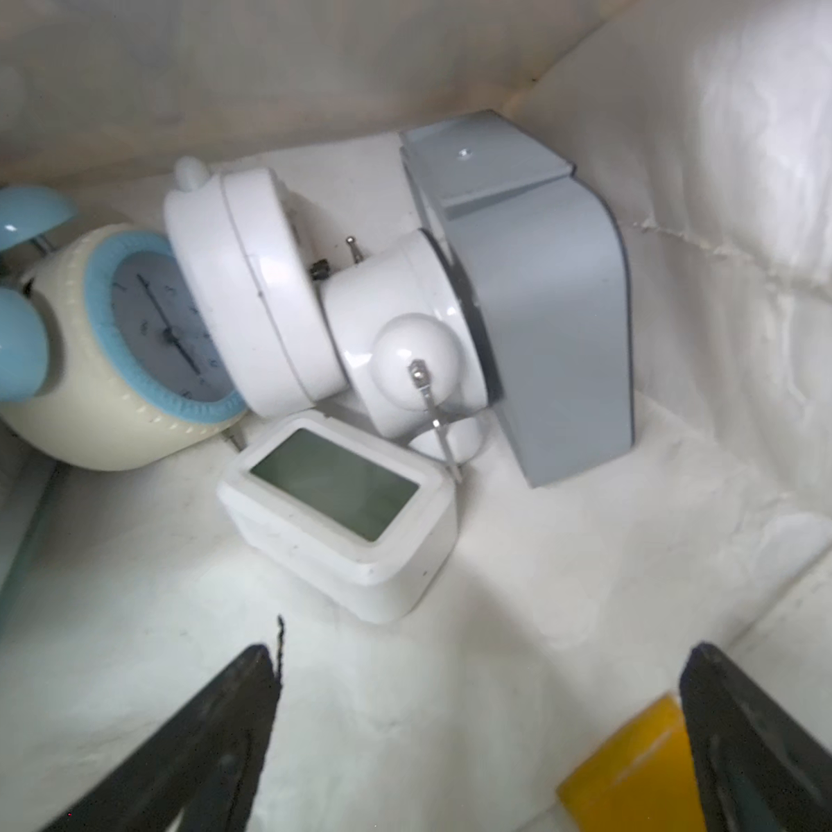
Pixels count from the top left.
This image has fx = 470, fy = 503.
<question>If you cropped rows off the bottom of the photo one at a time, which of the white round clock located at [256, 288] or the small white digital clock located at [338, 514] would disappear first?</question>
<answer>The small white digital clock.</answer>
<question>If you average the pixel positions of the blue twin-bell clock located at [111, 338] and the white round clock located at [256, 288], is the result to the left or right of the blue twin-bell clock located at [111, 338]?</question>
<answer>Right.</answer>
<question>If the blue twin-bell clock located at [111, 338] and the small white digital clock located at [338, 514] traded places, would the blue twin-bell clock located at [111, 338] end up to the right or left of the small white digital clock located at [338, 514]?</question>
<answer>Right.</answer>
